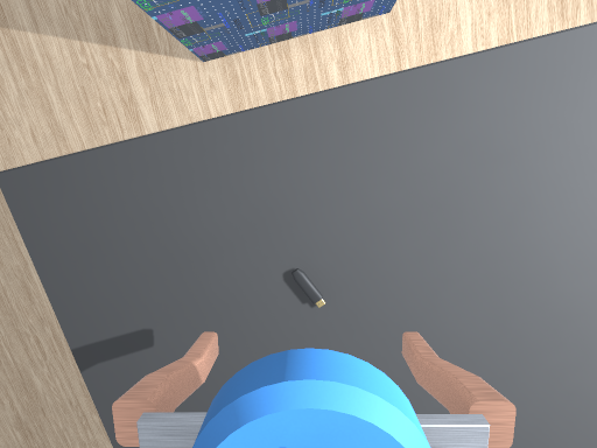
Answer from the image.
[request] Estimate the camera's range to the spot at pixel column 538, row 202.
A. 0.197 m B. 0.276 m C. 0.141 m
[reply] B
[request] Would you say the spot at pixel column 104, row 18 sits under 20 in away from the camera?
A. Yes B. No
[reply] B
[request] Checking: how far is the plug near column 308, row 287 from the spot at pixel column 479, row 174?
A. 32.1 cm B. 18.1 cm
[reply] B
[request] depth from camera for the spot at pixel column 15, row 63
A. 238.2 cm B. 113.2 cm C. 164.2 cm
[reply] B
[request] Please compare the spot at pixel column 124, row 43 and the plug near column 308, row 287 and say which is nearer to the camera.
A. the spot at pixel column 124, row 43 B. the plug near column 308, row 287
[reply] B
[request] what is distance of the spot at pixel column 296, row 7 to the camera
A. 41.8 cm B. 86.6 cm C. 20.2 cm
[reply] B
